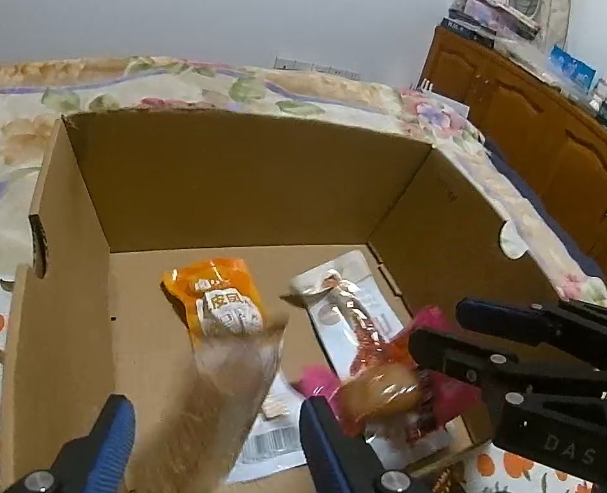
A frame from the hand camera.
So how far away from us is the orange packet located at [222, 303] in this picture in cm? 27.2
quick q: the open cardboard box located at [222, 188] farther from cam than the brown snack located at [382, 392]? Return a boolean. True
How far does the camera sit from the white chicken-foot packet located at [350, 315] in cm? 30.1
